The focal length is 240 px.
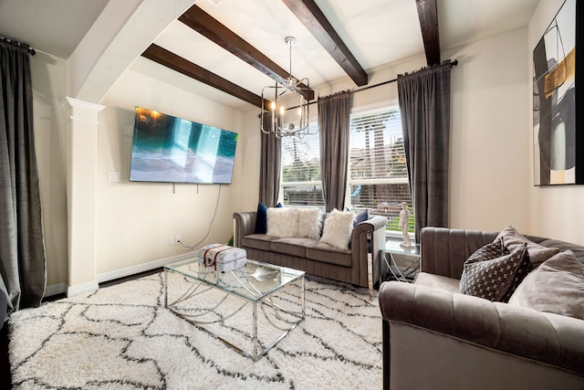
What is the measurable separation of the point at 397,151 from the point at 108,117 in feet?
11.7

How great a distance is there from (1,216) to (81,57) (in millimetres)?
1565

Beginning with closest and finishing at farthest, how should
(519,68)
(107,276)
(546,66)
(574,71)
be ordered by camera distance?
(574,71) < (546,66) < (519,68) < (107,276)

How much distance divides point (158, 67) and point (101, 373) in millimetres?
3075

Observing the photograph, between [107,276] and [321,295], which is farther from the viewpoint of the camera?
[107,276]

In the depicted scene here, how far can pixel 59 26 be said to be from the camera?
6.79ft

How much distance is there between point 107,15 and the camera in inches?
71.2

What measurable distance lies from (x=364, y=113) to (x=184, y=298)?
3064mm

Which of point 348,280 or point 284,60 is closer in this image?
point 348,280

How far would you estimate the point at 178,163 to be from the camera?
132 inches

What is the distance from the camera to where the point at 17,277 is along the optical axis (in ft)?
6.81

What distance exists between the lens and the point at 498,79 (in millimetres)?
2410

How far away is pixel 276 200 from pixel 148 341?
2581mm

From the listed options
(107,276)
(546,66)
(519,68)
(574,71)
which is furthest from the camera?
(107,276)

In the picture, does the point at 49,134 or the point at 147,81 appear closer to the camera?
the point at 49,134

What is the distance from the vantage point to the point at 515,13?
2123 millimetres

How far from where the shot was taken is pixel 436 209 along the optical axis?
103 inches

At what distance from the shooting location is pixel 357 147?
3346 millimetres

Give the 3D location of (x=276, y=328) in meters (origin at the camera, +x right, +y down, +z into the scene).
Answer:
(-0.12, 1.01, 1.80)

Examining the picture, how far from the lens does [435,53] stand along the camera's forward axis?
8.19 feet

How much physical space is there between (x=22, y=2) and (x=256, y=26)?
1775mm

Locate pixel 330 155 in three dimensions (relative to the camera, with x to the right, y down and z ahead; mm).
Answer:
(543, -549, 3336)

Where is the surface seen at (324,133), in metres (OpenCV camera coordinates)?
(0.46, -0.87, 3.40)
